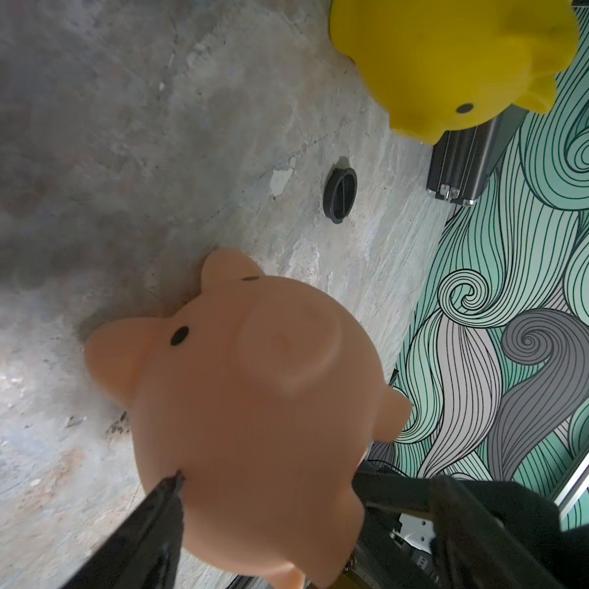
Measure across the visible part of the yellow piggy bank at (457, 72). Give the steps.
Physical size ~ 9.2 cm
Opposite edges: (360, 72), (560, 72)
Size in the image = 560 - 360 = 200 px
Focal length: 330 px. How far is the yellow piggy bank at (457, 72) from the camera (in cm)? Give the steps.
Distance = focal length * physical size / size in the image = 330 * 9.2 / 200 = 15.2 cm
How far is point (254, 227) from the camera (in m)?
0.184
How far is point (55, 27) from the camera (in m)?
0.088
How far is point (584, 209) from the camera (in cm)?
58.9
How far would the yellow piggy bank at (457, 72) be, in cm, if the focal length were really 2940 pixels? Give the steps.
Distance = focal length * physical size / size in the image = 2940 * 9.2 / 200 = 135.2 cm
